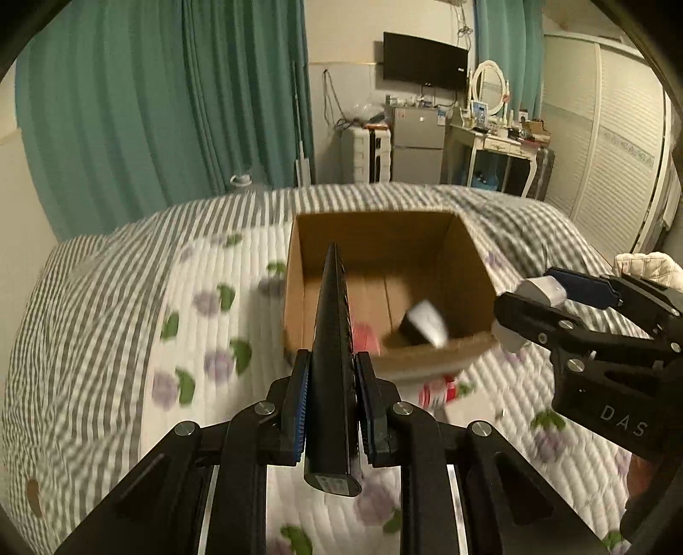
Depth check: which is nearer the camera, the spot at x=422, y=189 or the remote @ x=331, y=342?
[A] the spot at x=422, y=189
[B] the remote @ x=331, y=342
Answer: B
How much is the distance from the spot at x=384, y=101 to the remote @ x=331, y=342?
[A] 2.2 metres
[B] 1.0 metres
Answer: A
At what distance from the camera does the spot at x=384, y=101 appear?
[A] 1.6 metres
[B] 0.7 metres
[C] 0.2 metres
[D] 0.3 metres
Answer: A
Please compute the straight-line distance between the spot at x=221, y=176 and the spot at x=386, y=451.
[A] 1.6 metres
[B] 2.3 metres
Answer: B
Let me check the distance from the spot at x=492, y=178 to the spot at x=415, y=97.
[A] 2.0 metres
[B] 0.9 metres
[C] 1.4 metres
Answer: B
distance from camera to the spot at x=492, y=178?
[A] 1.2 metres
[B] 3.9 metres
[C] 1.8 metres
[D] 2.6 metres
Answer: C
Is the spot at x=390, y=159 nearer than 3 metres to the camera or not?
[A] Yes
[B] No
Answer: A
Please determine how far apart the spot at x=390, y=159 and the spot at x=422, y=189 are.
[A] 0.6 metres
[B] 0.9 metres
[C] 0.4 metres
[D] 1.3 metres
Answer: D
